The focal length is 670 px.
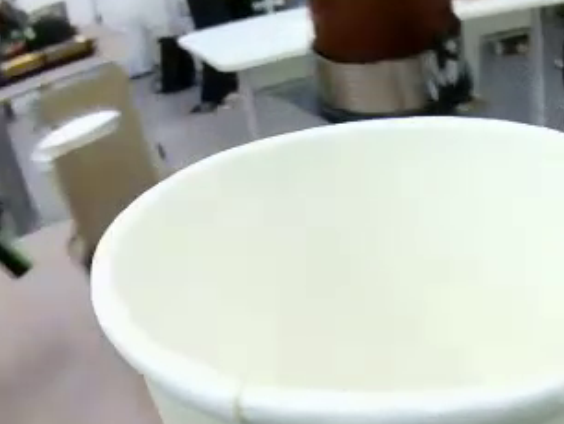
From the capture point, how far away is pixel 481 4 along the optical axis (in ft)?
5.406

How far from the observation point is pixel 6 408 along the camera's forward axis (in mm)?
519

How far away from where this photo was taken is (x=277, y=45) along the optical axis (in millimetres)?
1575

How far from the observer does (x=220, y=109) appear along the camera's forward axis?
4.253 meters

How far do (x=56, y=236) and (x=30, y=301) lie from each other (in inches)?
6.18

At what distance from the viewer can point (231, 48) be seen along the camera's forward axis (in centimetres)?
165.9

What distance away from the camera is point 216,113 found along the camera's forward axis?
13.800 feet

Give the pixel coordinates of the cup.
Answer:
[391, 388]

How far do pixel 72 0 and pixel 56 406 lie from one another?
18.661ft

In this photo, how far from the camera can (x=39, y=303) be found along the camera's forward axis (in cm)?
67.3

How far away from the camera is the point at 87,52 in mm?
1978

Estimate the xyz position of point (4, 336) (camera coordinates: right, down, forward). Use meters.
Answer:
(-0.279, 0.118, 0.624)

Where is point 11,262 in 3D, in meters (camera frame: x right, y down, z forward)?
(-0.216, 0.037, 0.506)
